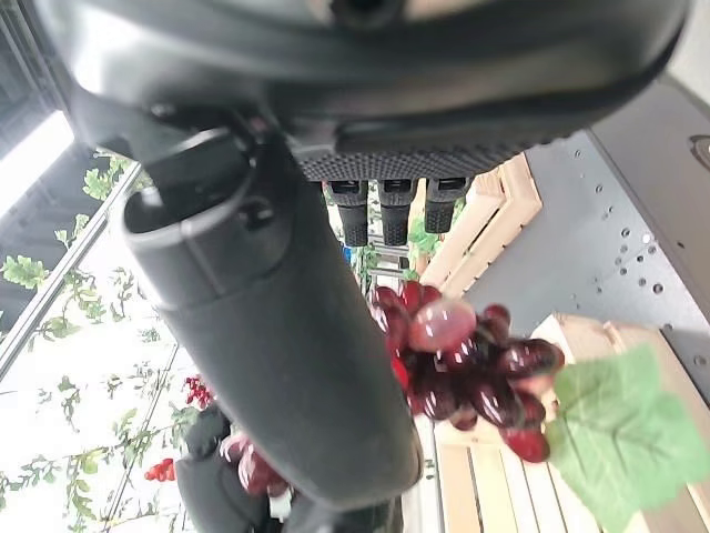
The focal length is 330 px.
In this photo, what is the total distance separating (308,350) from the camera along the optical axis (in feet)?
0.226

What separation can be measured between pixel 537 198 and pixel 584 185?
0.341 feet

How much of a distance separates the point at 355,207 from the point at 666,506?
0.351m

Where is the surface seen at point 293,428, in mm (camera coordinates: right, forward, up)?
(-14, 78, -35)

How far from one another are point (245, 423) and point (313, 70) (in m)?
0.073

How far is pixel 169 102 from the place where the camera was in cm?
4.8

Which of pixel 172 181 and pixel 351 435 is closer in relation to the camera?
pixel 172 181

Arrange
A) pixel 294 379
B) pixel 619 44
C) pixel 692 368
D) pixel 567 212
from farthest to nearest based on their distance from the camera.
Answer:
pixel 567 212 > pixel 692 368 > pixel 294 379 > pixel 619 44

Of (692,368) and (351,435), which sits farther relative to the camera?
(692,368)

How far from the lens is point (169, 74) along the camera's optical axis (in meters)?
0.045

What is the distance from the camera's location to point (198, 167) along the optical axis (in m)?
0.054

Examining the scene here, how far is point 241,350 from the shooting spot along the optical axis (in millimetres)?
65

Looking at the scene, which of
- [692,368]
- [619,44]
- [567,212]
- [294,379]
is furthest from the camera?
[567,212]

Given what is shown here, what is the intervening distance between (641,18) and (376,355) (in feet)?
0.247

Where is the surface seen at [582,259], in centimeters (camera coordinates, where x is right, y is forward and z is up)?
(35.6, 51.3, 2.8)

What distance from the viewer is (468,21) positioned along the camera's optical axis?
43 millimetres

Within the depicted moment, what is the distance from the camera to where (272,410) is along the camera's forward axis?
0.244 ft

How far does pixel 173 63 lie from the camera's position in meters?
0.043

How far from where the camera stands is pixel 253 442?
82mm

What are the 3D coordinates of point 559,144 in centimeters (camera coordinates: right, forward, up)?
(36.8, 59.0, 23.6)

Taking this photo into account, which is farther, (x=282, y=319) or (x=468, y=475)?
(x=468, y=475)

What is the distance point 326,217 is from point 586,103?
47 mm

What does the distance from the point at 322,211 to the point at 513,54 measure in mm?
39
